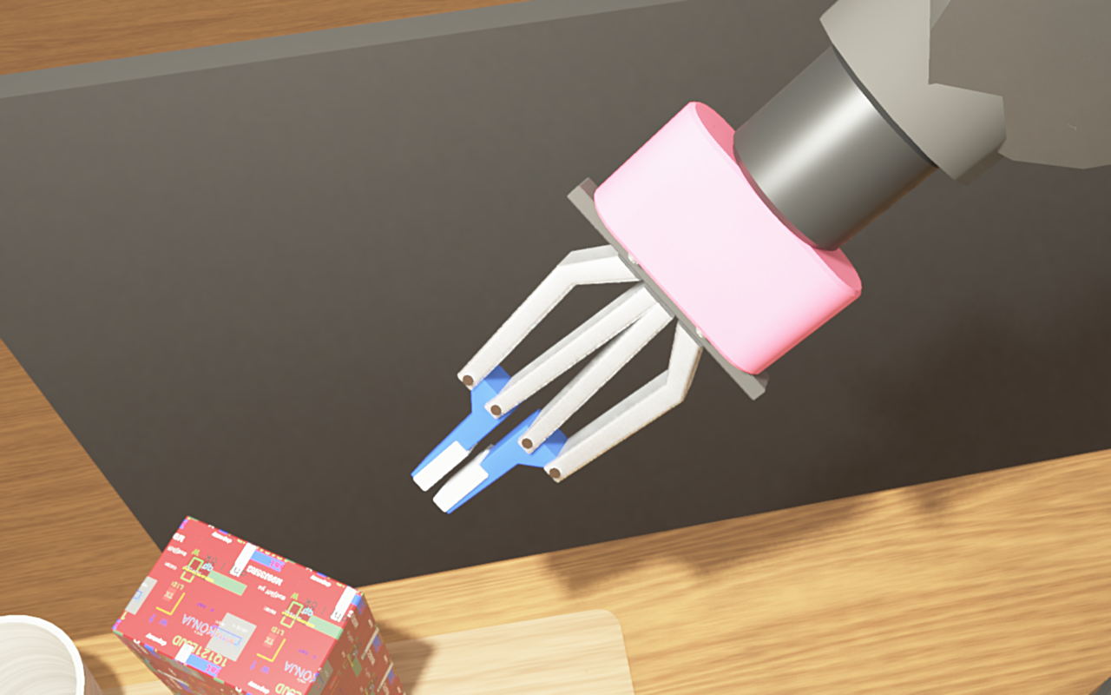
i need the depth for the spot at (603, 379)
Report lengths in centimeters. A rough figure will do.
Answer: Roughly 41 cm.
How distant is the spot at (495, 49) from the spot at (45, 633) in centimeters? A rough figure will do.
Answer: Straight line: 42 cm.
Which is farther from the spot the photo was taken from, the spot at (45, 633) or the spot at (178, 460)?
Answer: The spot at (178, 460) is more distant.
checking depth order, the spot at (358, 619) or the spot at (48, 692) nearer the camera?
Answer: It's the spot at (358, 619).
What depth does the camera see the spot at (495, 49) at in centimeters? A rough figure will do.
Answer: Depth: 74 cm.
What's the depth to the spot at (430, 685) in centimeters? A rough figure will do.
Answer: About 65 cm.
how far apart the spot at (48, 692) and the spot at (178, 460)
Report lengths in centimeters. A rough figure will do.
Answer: My estimate is 47 cm.
